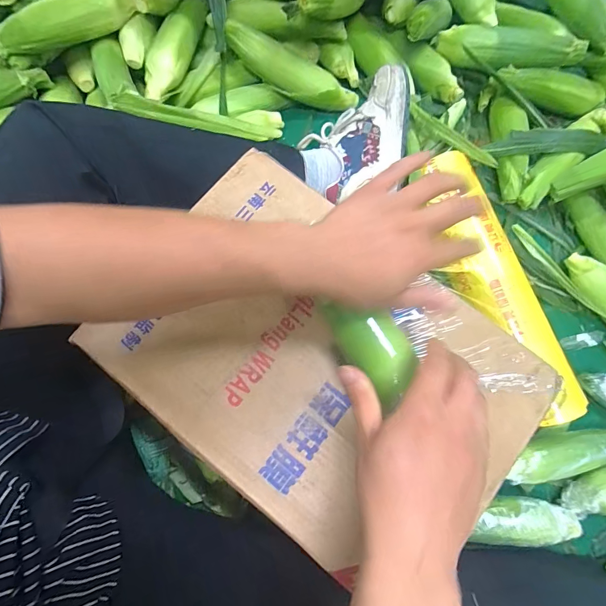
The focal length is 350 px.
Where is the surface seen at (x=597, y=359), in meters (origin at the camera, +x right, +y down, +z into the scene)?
(0.464, 0.089, 0.567)

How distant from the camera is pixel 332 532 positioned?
0.328 meters

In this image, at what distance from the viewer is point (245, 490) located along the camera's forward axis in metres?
0.338

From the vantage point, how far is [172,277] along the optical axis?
26.0cm

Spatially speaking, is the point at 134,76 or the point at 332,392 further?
the point at 134,76

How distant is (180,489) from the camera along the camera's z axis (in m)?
0.512

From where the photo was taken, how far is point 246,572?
392mm

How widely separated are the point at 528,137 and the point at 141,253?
648 mm

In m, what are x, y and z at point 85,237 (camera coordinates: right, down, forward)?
(-0.147, -0.044, 0.236)

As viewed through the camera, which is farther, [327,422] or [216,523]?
[216,523]

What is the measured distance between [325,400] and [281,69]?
52.9cm

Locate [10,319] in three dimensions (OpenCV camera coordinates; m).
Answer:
(-0.206, 0.012, 0.246)

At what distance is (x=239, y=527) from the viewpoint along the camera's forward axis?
16.79 inches

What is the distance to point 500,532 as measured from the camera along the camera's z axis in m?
0.471

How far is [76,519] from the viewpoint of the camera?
32.0 cm

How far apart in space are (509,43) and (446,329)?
1.780 ft

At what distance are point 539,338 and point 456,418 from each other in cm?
34.7

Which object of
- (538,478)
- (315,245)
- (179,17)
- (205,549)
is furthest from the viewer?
(179,17)

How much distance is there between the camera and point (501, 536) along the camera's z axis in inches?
18.60

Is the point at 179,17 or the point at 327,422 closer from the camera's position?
the point at 327,422

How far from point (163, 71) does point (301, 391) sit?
552 mm

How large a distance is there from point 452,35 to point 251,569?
2.759ft

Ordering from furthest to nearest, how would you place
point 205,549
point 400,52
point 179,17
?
point 400,52 → point 179,17 → point 205,549
